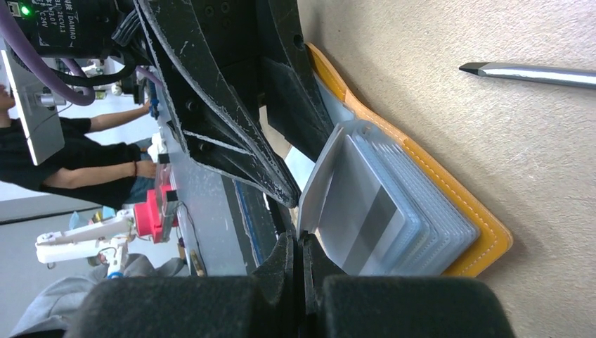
So how far is the surface at (263,36) from the surface at (382,43)? 7.0 cm
Work out how far the surface at (382,43) is from the camera's viewpoint. 16.3 cm
How far is the surface at (263,36) from me, looking through this camera? 18.1 cm
Please tell me the depth of the surface at (502,15) as seen from the camera. 11.2 cm
The surface at (380,184): how much farther than the surface at (311,274)? 3.8 cm
The surface at (502,15) to the surface at (549,215), how far? 7.5 cm
